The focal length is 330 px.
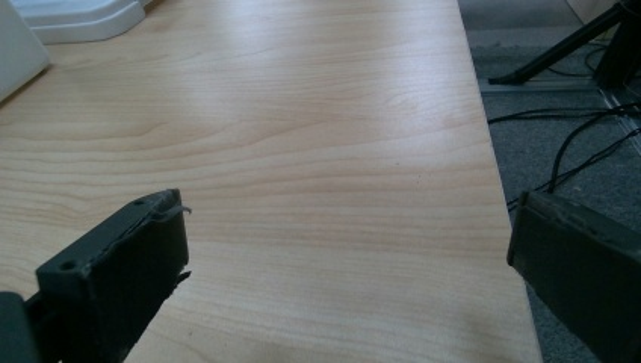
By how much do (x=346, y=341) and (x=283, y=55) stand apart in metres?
0.215

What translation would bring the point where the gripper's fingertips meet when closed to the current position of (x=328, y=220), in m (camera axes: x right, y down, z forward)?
(-0.005, 0.011, 0.032)

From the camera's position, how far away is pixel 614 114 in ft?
3.231

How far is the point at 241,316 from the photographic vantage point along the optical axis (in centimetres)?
12.1

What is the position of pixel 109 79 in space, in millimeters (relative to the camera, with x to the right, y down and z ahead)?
(-177, -86, 275)

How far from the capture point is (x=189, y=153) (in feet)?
0.624

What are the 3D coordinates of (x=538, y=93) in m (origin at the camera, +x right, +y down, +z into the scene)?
(0.744, -0.299, 1.108)

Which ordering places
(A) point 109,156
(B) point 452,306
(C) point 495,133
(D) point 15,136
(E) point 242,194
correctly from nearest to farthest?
1. (B) point 452,306
2. (E) point 242,194
3. (A) point 109,156
4. (D) point 15,136
5. (C) point 495,133

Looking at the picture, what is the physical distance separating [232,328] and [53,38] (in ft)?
1.303

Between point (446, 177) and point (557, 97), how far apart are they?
121.2 centimetres

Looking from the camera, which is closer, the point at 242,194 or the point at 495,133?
the point at 242,194

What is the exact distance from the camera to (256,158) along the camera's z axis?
179 millimetres

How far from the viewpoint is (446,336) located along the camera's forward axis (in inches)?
4.19

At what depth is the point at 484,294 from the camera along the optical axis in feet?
0.373

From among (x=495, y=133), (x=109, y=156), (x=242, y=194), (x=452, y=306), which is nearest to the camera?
(x=452, y=306)

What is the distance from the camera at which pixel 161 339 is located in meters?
0.119

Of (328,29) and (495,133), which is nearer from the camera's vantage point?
(328,29)

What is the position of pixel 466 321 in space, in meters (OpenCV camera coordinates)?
(0.049, 0.047, 0.108)

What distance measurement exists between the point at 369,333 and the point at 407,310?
0.015m

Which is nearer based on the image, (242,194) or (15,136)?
(242,194)

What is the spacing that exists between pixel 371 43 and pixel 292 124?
10.6 centimetres

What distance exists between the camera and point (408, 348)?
4.15 inches

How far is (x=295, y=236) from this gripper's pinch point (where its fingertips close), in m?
0.039

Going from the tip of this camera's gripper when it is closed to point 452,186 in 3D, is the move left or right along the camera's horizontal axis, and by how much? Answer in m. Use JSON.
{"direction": "right", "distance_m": 0.051}

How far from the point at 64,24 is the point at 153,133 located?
23.9 cm

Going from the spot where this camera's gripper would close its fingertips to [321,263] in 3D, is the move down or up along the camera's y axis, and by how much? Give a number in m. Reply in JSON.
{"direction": "down", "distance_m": 0.026}

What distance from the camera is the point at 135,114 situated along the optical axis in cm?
23.0
